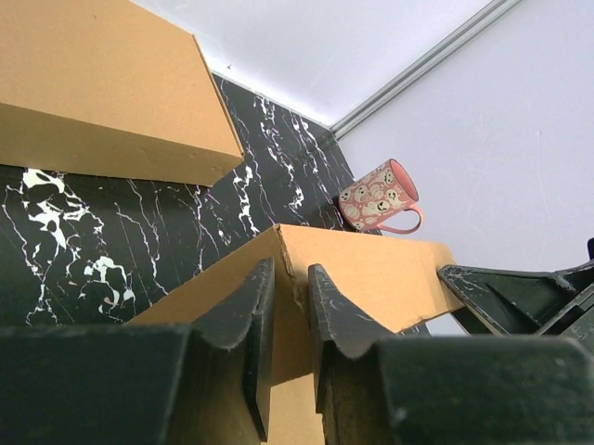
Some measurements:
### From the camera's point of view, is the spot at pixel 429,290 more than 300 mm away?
No.

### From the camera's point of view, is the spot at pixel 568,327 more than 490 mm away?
No.

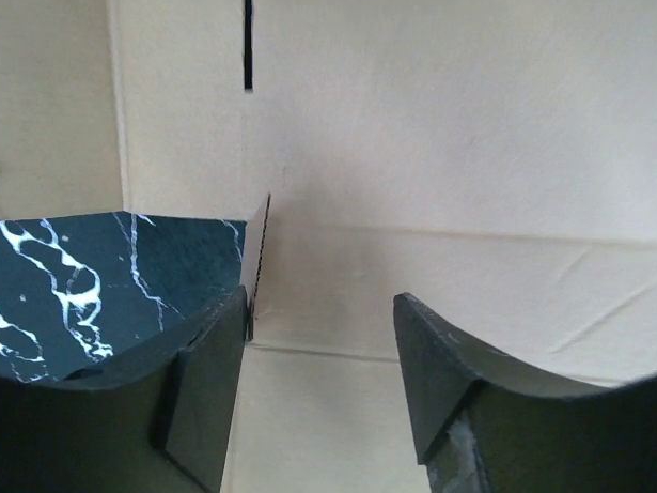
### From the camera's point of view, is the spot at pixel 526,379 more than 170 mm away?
No.

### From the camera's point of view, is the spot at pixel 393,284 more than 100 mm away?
Yes.

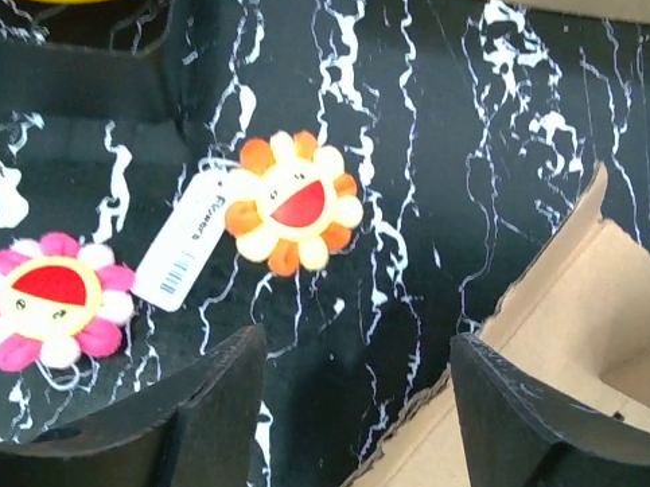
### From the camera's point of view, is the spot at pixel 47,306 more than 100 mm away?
Yes.

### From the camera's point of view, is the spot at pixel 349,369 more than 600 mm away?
No.

